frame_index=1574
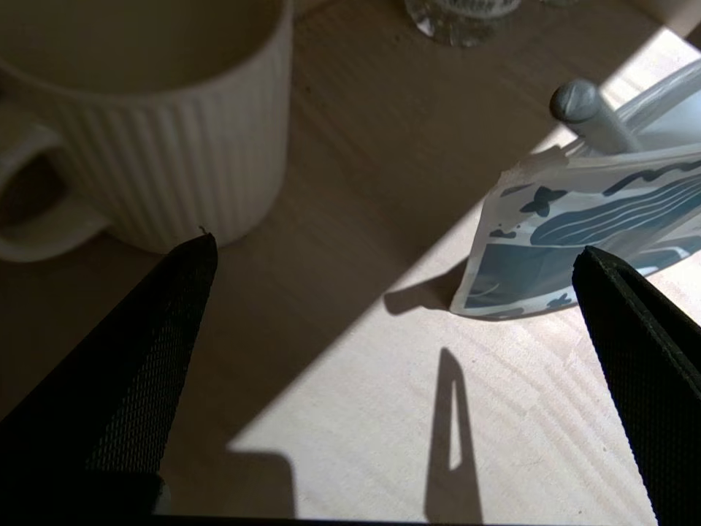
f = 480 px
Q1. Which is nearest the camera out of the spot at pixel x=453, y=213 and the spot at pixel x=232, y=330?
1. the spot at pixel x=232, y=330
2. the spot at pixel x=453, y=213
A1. 1

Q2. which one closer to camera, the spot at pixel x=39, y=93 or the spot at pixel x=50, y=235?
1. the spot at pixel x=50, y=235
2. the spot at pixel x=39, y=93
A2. 2

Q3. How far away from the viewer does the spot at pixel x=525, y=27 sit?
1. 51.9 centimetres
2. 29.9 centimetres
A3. 2

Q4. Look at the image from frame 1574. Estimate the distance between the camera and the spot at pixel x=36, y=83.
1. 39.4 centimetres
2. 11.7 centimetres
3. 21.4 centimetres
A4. 2

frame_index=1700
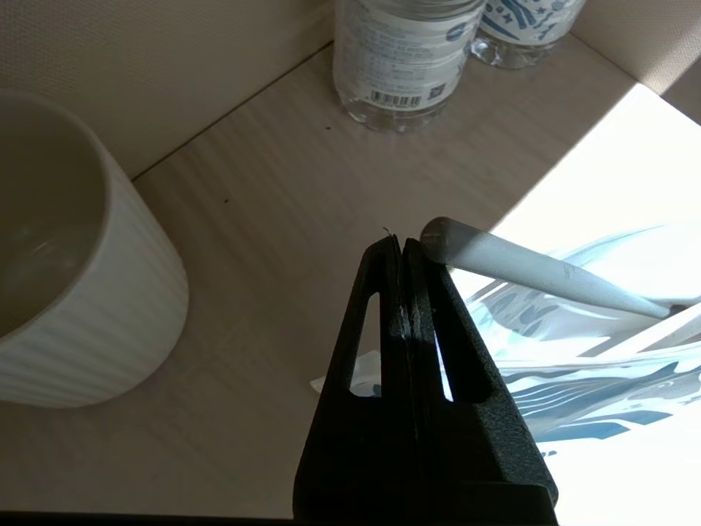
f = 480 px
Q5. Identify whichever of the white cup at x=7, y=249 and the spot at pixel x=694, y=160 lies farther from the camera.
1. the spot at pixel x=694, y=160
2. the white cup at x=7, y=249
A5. 1

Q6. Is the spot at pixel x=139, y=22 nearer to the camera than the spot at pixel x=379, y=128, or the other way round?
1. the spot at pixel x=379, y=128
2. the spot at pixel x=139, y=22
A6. 2

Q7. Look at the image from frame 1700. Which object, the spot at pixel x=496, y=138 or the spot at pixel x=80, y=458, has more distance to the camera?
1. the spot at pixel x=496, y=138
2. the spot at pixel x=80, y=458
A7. 1

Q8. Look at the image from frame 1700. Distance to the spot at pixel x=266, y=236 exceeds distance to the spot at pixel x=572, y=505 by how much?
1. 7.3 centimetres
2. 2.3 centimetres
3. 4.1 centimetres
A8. 3

